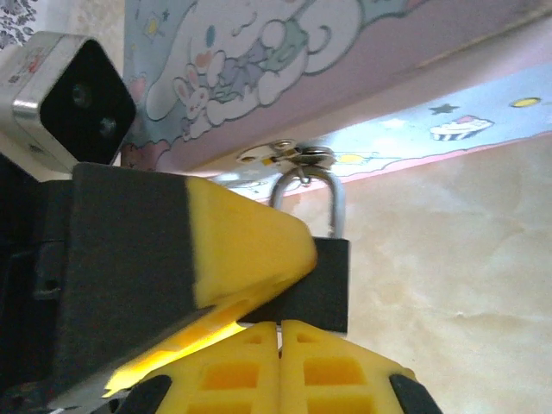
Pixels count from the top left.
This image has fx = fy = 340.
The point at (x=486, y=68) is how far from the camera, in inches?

approximately 2.6 inches

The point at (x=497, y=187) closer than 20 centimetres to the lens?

yes

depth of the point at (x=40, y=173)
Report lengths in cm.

approximately 13.5 centimetres

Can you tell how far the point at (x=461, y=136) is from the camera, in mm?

approximately 106 millimetres

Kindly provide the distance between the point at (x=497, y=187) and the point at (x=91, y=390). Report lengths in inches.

approximately 5.4 inches

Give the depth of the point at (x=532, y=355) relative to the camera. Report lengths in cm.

approximately 10.8 centimetres

